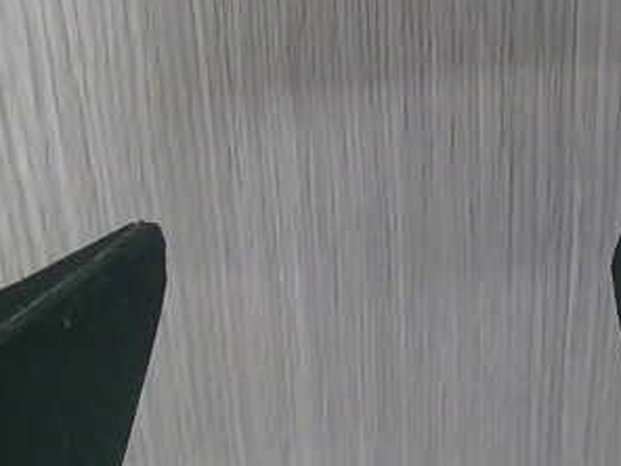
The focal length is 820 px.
Camera distance of the spot at 34,110? -> around 8.4 inches
Camera distance of the spot at 250,66? -> around 8.4 inches
Camera distance of the spot at 91,173? -> around 8.7 inches
Camera distance of the spot at 271,265? -> around 9.3 inches
